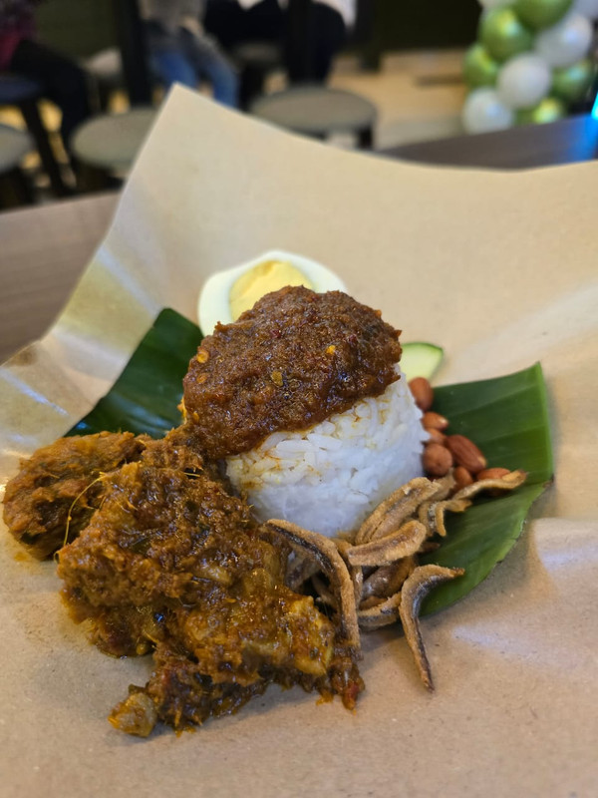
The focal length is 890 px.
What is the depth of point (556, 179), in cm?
165.1
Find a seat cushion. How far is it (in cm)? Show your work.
Location: (316, 110)
Edge pixels: (251, 107), (375, 114)
Size in pixels = √((375 − 251)² + (114 − 107)²) = 124 px
Physical size ≈ 37.2 cm
Depth = focal length × physical size ÷ size in pixels = 890 × 37.2 ÷ 124 = 267.0 cm
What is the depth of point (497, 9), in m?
2.956
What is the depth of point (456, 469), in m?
1.438
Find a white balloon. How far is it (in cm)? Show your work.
Location: (565, 41)
Edge pixels: (542, 57), (590, 23)
Size in pixels = √((590 − 542)² + (57 − 23)²) = 59 px
Physical size ≈ 18.5 cm
Depth = focal length × physical size ÷ size in pixels = 890 × 18.5 ÷ 59 = 279.1 cm
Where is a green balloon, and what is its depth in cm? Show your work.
Location: (503, 33)
Edge pixels: (485, 12), (521, 52)
Size in pixels = √((521 − 485)² + (52 − 12)²) = 54 px
Physical size ≈ 17.6 cm
Depth = focal length × physical size ÷ size in pixels = 890 × 17.6 ÷ 54 = 290.1 cm
